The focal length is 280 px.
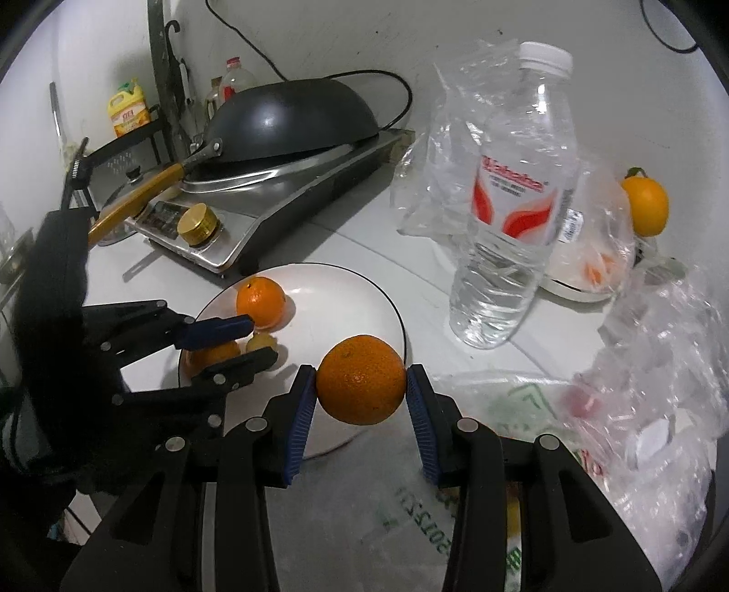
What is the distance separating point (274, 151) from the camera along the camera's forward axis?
310 millimetres

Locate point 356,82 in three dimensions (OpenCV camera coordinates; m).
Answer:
(-0.008, -0.428, 0.439)

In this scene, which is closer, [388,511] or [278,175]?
[388,511]

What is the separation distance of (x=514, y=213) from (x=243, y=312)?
206 mm

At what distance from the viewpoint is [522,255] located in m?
0.15

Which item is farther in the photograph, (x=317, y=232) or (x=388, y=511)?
(x=317, y=232)

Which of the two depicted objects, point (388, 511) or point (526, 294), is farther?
point (526, 294)

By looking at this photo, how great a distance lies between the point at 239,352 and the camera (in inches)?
7.69

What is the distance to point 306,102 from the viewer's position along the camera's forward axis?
0.31m

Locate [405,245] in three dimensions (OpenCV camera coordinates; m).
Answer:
(0.053, -0.061, 0.324)

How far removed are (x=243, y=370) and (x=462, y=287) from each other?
161 millimetres

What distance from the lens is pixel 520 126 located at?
110 millimetres

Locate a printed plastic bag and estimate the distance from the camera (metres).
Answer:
(364, 508), 0.138 metres

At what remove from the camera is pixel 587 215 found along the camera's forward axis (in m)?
0.20

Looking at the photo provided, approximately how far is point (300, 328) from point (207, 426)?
12.9cm

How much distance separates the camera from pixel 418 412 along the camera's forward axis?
93 millimetres

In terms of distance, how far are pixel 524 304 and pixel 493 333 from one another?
35 millimetres

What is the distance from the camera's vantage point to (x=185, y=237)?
0.22m
